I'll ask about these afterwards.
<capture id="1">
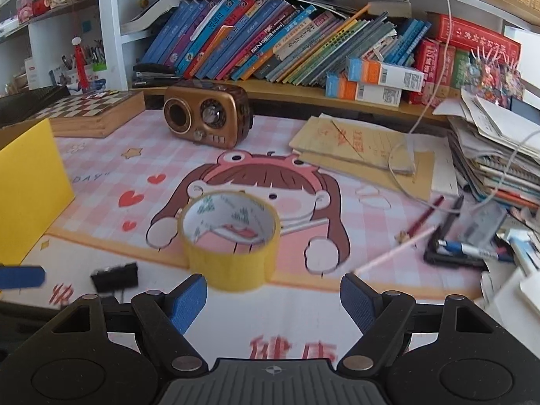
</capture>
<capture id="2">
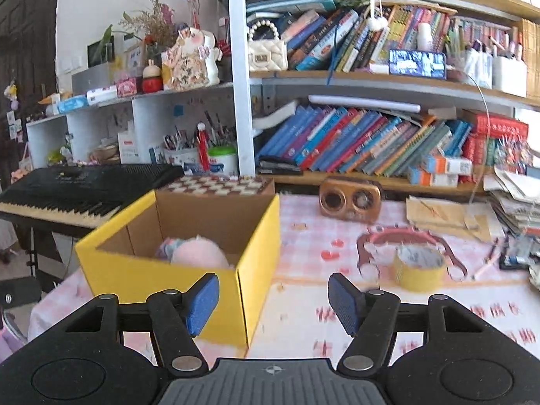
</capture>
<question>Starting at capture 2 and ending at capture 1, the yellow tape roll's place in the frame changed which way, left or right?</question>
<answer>left</answer>
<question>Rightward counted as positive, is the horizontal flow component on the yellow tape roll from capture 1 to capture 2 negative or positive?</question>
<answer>positive</answer>
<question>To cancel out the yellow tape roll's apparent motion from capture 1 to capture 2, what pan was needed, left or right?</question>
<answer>right</answer>
